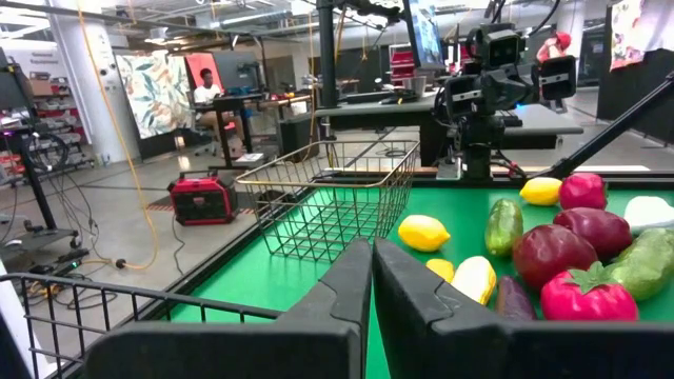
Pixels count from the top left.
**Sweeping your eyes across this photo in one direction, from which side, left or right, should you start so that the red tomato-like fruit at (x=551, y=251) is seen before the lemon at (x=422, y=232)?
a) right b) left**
a) right

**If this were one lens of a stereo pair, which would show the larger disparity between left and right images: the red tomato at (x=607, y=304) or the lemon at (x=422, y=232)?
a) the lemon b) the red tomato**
b) the red tomato

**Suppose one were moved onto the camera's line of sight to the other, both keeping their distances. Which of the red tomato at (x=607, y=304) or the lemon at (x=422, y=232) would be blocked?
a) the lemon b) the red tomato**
a) the lemon

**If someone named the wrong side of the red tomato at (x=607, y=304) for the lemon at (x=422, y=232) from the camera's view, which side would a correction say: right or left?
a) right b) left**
b) left

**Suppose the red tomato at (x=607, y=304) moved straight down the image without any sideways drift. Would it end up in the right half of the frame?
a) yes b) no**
a) yes

